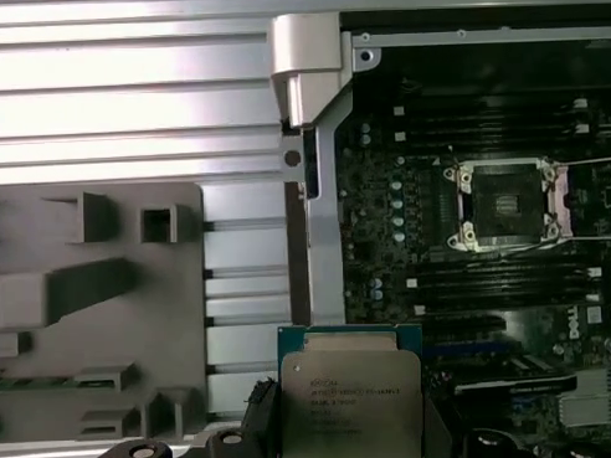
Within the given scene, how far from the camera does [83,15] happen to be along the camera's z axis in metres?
0.414

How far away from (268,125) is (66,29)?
191mm

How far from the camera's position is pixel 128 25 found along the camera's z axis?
0.414 metres

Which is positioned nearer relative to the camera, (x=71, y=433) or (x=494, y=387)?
(x=494, y=387)

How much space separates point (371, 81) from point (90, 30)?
24.9cm

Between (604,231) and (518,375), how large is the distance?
0.515 feet

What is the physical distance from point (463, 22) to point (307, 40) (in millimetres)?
81

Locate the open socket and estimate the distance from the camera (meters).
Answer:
[506, 201], 0.395 meters

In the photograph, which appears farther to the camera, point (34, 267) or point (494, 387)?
point (34, 267)

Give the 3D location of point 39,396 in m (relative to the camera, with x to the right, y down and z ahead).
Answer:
(-0.217, 0.136, 0.411)

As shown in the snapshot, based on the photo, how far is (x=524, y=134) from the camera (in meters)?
0.394

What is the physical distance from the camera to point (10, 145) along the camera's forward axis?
1.366 feet

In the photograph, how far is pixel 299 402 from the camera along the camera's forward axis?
0.151 m

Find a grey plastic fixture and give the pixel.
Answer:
(63, 315)

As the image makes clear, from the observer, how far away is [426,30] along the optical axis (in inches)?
9.66

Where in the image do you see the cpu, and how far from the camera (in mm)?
[350, 407], 150 mm

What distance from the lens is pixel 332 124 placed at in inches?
10.27

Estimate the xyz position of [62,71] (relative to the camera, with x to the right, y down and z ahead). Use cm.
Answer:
(-20.5, -13.4, 41.4)

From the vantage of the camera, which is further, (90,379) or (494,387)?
(90,379)

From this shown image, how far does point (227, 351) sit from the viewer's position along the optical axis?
41.7 cm
